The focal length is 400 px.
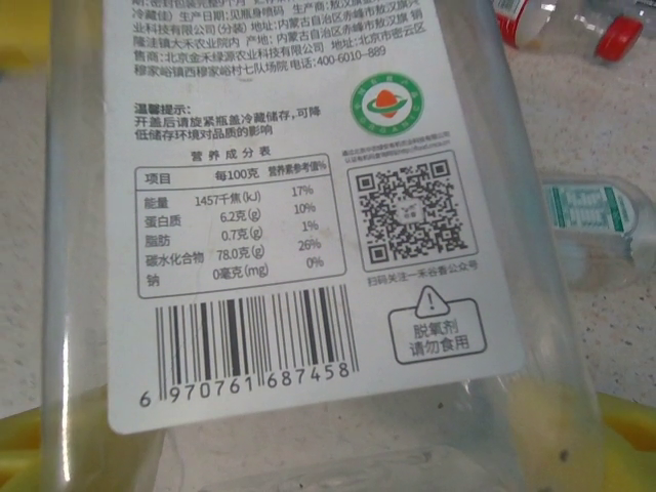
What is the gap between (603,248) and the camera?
0.680 ft

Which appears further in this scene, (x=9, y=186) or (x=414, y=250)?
(x=9, y=186)

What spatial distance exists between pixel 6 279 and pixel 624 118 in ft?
1.629

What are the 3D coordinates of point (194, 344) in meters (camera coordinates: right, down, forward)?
(-0.019, 0.013, 0.057)

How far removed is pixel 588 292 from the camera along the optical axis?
24.7cm

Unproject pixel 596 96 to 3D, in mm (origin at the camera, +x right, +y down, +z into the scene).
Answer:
(222, -128, 330)

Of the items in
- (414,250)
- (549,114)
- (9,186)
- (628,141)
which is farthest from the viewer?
(9,186)

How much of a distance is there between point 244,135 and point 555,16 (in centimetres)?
37.3

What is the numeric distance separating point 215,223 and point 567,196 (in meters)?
0.213

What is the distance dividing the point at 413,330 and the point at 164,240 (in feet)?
0.132

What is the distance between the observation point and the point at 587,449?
0.061m

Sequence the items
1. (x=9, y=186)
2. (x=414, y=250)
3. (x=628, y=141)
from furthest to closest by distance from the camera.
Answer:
1. (x=9, y=186)
2. (x=628, y=141)
3. (x=414, y=250)

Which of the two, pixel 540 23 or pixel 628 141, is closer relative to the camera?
pixel 628 141

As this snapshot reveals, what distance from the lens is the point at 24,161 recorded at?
1.210 ft

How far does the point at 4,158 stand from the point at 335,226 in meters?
0.446

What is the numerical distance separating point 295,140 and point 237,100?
1.4 centimetres

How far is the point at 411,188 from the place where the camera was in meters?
0.064

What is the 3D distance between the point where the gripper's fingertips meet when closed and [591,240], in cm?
18.0

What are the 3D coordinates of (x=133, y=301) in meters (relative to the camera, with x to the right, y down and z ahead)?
(-0.029, 0.008, 0.059)

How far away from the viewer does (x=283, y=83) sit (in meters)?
0.072

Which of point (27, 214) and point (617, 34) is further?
point (27, 214)

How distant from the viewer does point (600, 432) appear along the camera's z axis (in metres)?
0.064

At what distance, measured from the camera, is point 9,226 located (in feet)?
1.081

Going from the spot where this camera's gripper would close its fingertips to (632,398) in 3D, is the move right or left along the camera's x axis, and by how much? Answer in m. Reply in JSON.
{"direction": "right", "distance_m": 0.163}

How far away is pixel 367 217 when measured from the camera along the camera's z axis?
0.062 meters

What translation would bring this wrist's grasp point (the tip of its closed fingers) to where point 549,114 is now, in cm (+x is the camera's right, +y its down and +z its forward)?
(17.9, -14.6, 23.3)

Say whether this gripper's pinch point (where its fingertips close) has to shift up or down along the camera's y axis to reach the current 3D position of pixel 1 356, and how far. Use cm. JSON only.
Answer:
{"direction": "down", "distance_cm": 3.7}
